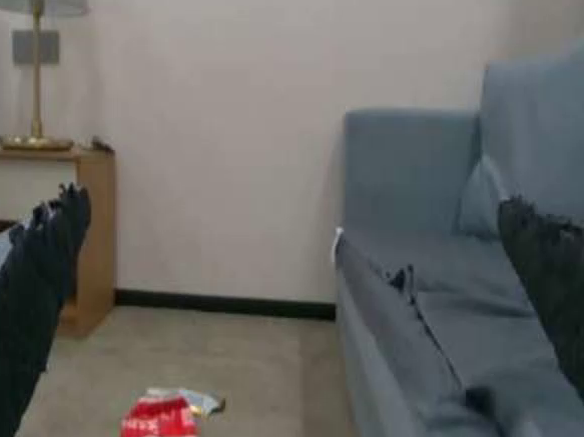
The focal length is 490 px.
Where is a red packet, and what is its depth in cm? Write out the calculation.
Pixel: (157, 422)
Endpoints: (122, 425), (195, 420)
Apparent size = sqrt((195 - 122)**2 + (425 - 420)**2) = 73 px
Real size ~ 15.8 cm
Distance = focal length * real size / apparent size = 490 * 15.8 / 73 = 106.1 cm
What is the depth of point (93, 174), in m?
1.61
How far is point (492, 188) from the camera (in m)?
1.38
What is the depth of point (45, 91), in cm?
183.9
